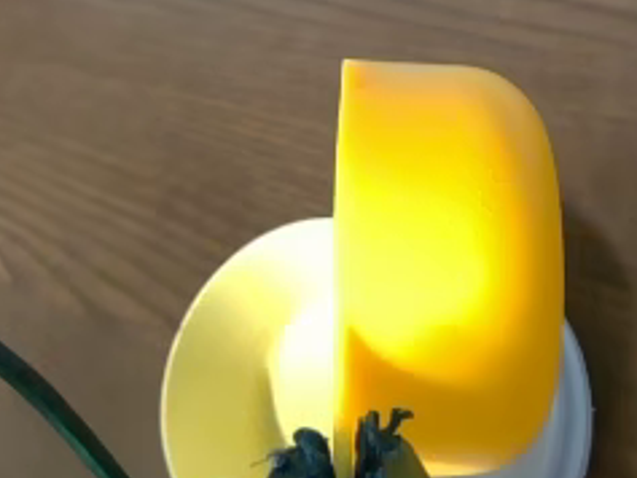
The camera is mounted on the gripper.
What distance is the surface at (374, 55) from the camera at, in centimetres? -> 44.5 cm.
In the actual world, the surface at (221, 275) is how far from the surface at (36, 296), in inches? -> 8.6 in.
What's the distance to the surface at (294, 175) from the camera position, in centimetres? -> 44.4 cm.
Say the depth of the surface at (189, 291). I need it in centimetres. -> 45.2 cm.
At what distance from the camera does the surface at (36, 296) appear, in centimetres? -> 51.0 cm.
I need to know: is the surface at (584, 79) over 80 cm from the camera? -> No.
